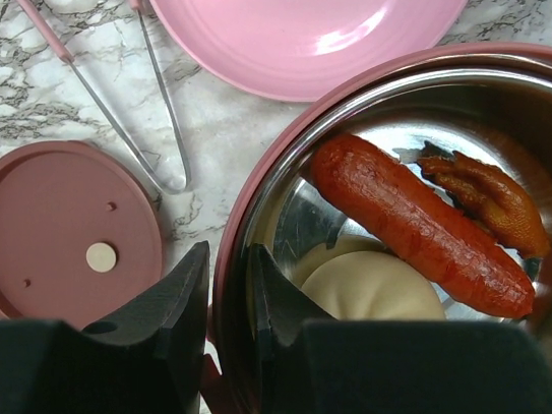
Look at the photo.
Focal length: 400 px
Operator: If the arm on the image's left takes whichever of the two is further left, which does it take, the maroon lid or the red sausage?
Robot: The maroon lid
Operator: In 'from the camera, the red sausage is on the ___ of the maroon lid', which option is incorrect, left or right?
Robot: Left
Operator: If the red sausage and the maroon lid were slid sideways until both sat on one line of sight from the camera, which would block the view of the other, the red sausage or the maroon lid?
Robot: The red sausage
